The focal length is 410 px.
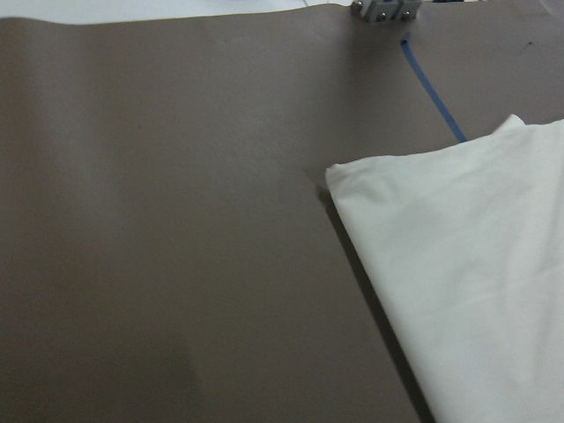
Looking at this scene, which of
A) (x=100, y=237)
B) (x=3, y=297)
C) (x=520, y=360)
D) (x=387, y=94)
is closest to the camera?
(x=3, y=297)

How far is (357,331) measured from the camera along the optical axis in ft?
0.911

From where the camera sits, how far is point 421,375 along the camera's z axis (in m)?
0.273

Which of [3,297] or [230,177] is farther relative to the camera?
[230,177]

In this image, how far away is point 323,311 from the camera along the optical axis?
0.909 feet

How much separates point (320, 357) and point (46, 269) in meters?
0.175

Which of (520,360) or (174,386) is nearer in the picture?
(174,386)

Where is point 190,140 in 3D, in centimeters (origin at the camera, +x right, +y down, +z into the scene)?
(-6.9, -5.5, 30.8)

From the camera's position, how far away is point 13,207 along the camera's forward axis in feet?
0.820

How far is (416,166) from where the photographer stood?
0.363 meters

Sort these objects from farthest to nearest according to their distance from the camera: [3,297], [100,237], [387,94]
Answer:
[387,94], [100,237], [3,297]

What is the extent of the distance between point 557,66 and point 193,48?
1.492 ft

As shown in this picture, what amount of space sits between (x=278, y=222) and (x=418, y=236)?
0.116 m

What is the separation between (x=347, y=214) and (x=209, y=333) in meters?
0.138

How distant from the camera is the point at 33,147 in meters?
0.270

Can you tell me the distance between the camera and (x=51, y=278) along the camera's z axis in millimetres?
238

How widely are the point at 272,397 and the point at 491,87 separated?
401 millimetres

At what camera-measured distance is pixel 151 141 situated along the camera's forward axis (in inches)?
11.74

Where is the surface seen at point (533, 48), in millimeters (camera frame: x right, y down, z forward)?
(318, -210, 517)

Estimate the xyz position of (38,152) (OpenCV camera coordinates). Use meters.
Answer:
(-0.161, -0.041, 0.270)

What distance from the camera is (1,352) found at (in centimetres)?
21.5

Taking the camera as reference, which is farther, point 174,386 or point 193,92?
point 193,92

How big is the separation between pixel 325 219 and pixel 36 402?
21.0 centimetres
